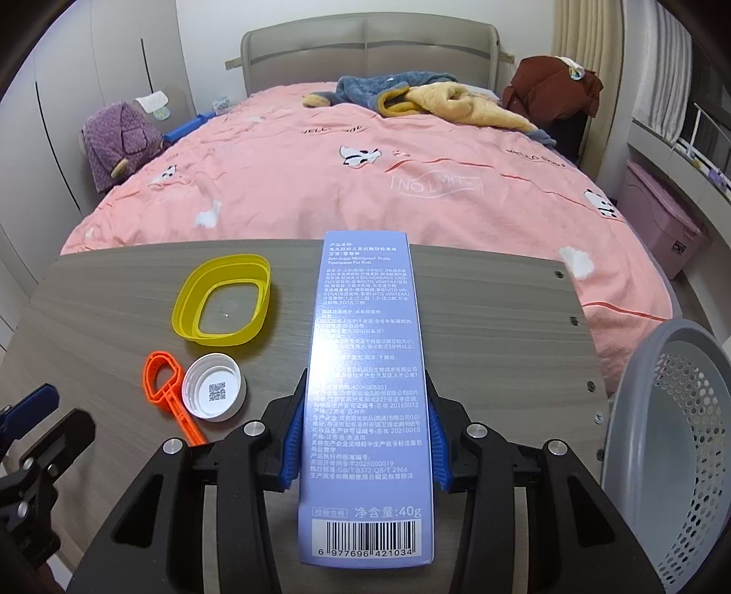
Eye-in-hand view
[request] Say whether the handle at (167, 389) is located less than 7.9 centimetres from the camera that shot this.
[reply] Nope
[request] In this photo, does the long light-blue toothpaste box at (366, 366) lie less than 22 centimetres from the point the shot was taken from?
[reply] Yep
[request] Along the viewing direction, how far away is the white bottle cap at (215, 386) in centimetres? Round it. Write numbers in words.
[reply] Fourteen centimetres
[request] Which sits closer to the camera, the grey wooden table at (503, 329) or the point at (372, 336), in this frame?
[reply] The point at (372, 336)
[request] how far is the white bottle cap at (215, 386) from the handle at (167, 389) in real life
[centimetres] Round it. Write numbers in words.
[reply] Three centimetres
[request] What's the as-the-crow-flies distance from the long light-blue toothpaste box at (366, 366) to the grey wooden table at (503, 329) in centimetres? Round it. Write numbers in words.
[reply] Eleven centimetres
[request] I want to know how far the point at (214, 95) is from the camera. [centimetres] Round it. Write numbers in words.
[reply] One hundred sixty-six centimetres
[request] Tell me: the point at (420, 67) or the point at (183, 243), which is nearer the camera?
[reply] The point at (183, 243)
